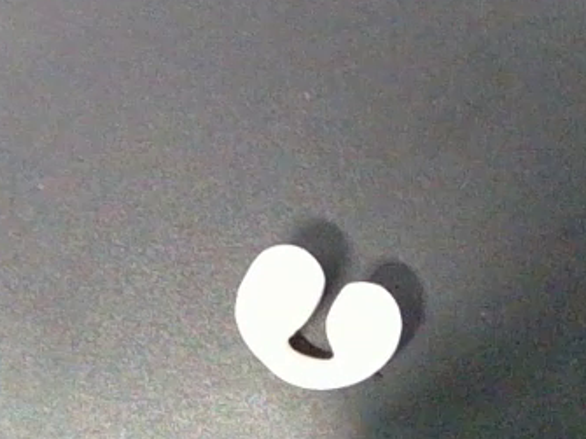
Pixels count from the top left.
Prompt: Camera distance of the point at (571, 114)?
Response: The point at (571, 114) sits about 4.8 inches away.

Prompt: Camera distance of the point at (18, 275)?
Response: The point at (18, 275) sits about 6.5 inches away.

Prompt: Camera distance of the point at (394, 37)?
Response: The point at (394, 37) sits about 5.3 inches away.

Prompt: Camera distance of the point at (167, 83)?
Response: The point at (167, 83) sits about 6.0 inches away.

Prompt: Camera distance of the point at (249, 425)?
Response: The point at (249, 425) sits about 5.6 inches away.

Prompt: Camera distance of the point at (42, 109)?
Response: The point at (42, 109) sits about 6.4 inches away.

